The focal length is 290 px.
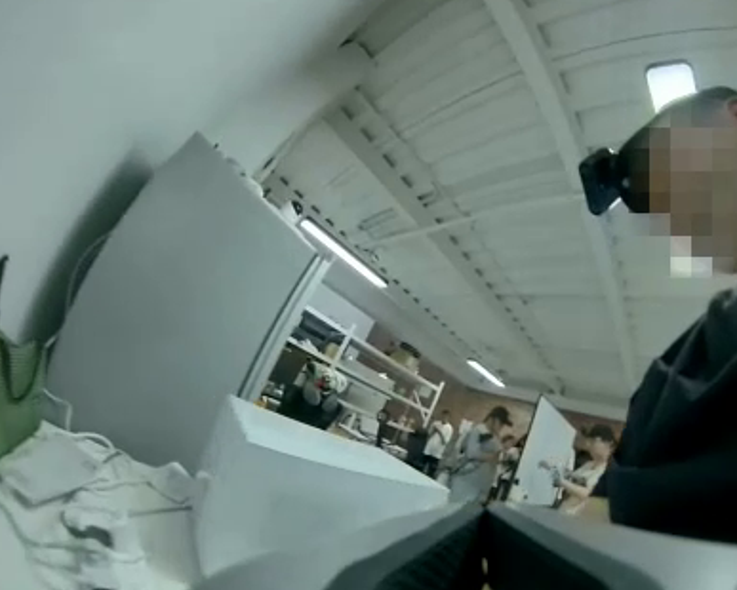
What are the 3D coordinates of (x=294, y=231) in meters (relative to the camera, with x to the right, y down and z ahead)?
(-0.227, -0.194, 0.928)

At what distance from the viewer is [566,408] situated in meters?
3.355

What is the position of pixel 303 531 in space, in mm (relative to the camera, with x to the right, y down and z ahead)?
(-136, 378, 395)

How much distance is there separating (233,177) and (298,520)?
31.84 inches

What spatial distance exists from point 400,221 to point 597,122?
1981 millimetres

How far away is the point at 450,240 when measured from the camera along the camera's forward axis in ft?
9.006

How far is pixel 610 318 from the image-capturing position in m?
2.220

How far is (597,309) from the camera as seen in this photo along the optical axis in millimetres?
2258

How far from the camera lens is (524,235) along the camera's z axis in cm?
215.8

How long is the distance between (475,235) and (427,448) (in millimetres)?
3055

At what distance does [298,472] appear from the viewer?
396mm

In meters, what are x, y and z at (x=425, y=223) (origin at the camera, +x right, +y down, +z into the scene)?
(0.487, -0.651, 2.601)

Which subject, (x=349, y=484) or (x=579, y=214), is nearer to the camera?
(x=349, y=484)

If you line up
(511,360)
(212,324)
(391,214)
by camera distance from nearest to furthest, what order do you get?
(212,324) < (391,214) < (511,360)

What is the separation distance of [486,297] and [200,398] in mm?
2893

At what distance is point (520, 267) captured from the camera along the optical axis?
98.77 inches

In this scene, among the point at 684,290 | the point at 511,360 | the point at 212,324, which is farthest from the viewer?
the point at 511,360

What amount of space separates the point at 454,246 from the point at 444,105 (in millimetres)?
1361

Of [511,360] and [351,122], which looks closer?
[351,122]

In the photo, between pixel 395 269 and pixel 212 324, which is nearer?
pixel 212 324

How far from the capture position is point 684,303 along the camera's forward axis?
1461 millimetres

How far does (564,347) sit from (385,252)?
265.2cm

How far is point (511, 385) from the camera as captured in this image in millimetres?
3981
